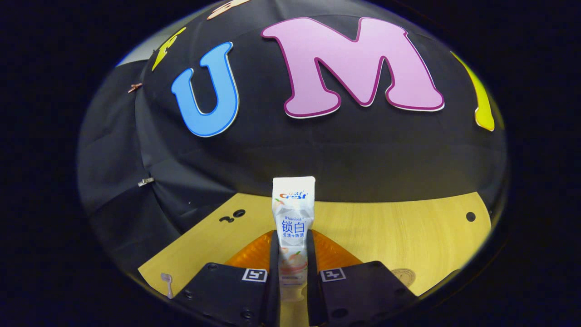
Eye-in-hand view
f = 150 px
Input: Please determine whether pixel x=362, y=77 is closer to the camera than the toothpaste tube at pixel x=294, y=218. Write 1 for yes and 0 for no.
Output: 0
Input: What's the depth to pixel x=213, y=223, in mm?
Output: 471 millimetres.
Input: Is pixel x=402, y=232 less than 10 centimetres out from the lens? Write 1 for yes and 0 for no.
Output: 0
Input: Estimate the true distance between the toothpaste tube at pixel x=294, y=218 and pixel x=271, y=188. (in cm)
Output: 40.2 centimetres.
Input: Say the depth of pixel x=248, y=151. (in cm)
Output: 41.8 centimetres.
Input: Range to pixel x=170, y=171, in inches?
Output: 20.6 inches.
